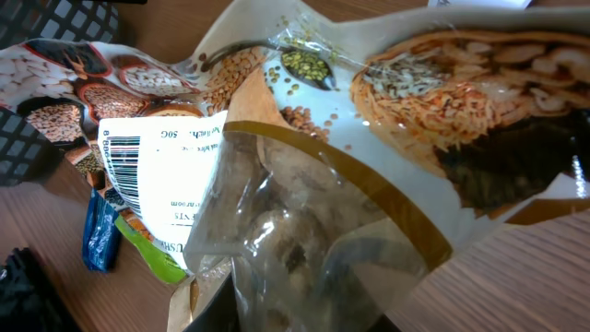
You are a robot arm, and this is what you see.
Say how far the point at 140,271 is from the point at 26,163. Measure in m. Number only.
0.274
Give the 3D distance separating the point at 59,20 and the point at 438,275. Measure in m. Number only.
0.569
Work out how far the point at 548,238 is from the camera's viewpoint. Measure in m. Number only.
0.265
